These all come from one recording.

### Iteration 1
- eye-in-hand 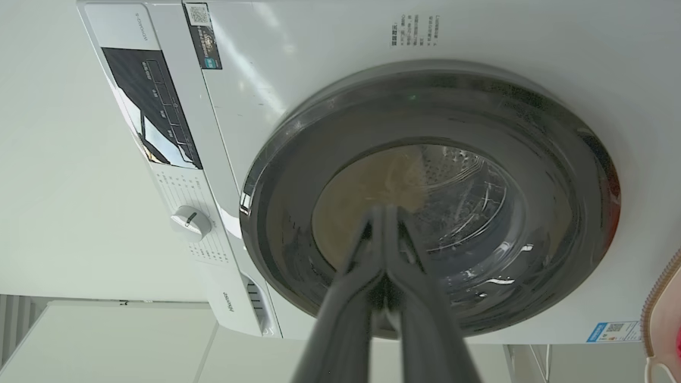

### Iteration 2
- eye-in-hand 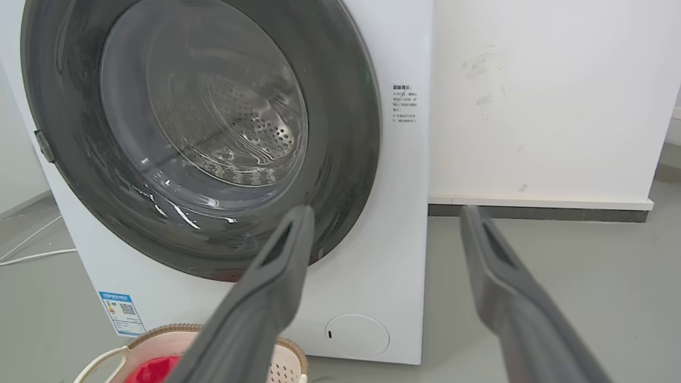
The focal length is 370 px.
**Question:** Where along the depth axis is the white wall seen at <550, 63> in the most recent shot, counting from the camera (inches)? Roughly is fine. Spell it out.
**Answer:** thirty-six inches


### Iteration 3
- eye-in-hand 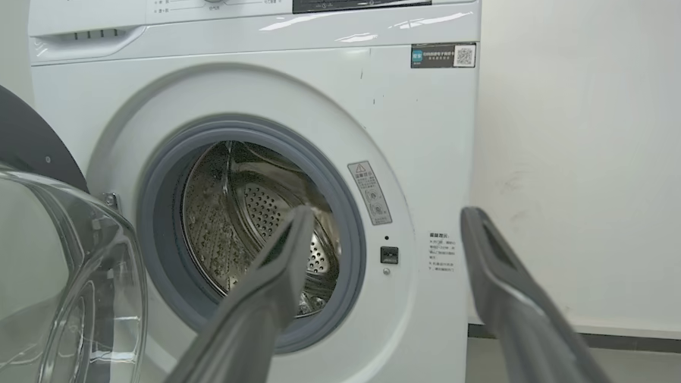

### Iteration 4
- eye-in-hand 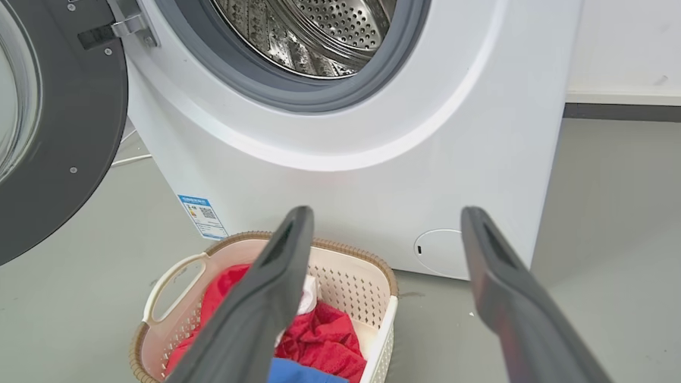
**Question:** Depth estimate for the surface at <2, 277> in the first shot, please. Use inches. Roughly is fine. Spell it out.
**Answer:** sixty-seven inches

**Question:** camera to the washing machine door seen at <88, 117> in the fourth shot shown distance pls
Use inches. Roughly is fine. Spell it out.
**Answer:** nineteen inches


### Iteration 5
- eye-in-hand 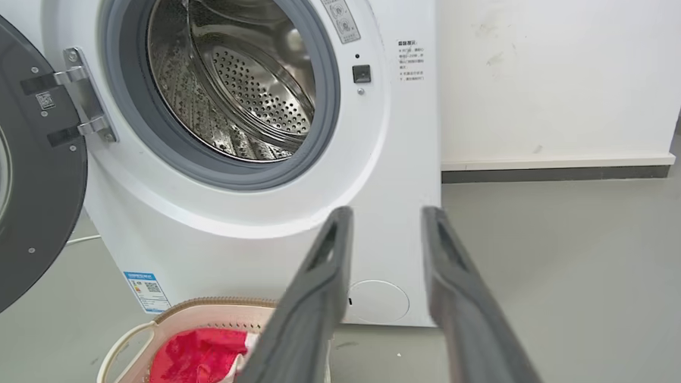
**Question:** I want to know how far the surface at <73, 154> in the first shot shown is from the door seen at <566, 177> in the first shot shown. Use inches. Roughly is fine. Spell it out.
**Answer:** fifty-three inches

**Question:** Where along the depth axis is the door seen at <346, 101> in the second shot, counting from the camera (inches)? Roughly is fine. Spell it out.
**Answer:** seventeen inches

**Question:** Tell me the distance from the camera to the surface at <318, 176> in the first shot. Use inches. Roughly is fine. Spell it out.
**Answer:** eighteen inches

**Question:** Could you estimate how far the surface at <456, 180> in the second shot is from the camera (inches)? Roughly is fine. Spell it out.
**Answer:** forty-four inches

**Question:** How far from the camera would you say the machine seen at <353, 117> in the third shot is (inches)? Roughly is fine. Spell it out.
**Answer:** seventeen inches

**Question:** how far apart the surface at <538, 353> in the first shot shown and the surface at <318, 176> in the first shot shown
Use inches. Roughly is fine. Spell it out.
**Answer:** forty-nine inches

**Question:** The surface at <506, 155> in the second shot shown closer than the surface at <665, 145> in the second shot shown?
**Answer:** yes

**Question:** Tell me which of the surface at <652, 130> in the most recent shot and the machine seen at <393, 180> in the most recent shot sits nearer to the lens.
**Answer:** the machine seen at <393, 180> in the most recent shot

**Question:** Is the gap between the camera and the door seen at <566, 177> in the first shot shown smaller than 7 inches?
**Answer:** no

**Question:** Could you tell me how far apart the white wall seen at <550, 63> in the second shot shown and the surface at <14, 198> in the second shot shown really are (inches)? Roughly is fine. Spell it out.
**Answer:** sixty-seven inches

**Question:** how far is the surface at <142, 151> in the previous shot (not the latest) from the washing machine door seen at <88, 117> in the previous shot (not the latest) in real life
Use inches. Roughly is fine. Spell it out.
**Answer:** thirty-one inches

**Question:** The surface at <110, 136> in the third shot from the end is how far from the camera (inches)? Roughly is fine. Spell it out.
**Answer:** twenty-one inches

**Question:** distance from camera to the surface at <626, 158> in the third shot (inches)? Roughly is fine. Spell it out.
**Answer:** thirty-four inches

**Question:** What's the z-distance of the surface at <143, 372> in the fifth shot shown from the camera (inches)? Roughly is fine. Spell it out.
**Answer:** twenty-three inches

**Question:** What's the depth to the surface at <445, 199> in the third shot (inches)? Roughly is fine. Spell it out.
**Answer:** sixteen inches

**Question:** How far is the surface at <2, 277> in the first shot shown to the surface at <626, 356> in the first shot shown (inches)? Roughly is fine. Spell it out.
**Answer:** ninety inches

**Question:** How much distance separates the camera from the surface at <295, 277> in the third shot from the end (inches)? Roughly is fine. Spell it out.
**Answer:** four inches

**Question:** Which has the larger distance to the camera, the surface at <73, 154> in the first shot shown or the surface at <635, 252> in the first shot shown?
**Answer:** the surface at <73, 154> in the first shot shown

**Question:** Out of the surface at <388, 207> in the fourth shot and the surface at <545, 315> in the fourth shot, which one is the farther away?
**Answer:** the surface at <388, 207> in the fourth shot

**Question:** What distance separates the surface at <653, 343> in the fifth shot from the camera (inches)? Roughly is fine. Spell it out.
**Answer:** twenty-three inches

